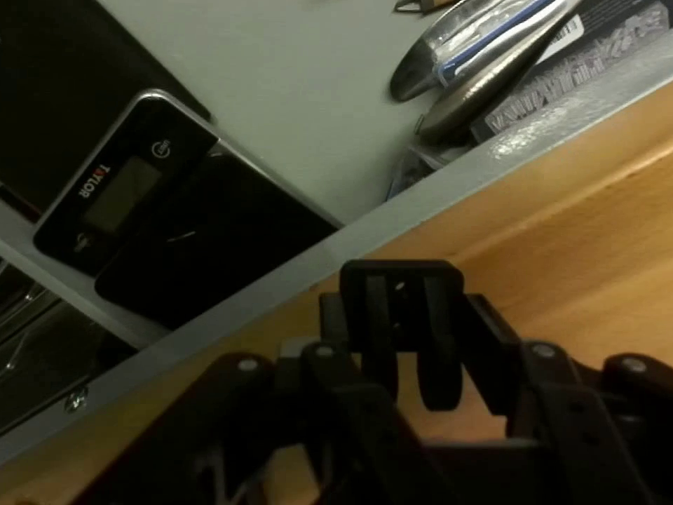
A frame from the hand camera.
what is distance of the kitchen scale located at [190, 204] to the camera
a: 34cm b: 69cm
a
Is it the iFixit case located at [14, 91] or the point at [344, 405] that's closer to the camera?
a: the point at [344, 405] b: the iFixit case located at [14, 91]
a
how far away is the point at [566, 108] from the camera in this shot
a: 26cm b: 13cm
a
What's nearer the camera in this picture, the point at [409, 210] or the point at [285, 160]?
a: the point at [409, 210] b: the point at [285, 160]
a
